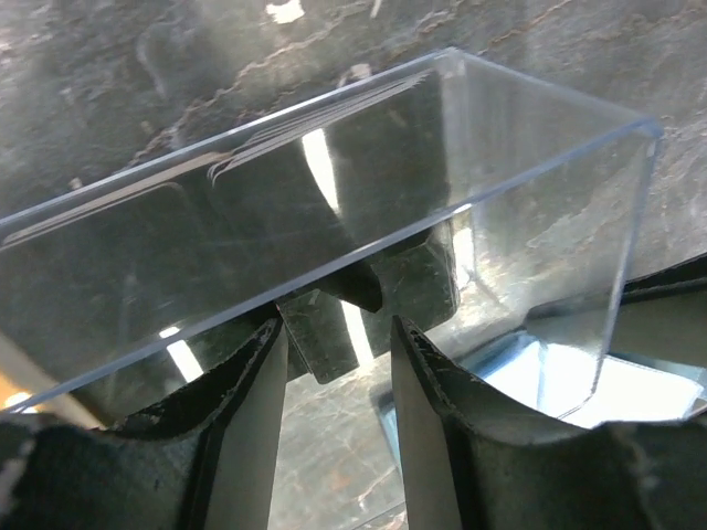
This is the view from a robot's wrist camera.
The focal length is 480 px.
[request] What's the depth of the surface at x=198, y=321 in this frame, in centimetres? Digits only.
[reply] 14.2
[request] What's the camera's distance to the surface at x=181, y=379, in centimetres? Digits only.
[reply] 15.6
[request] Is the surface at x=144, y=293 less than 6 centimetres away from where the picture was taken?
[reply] no
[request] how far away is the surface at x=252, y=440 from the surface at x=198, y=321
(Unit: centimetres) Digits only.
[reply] 6.5
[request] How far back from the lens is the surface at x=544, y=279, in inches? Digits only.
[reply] 8.3
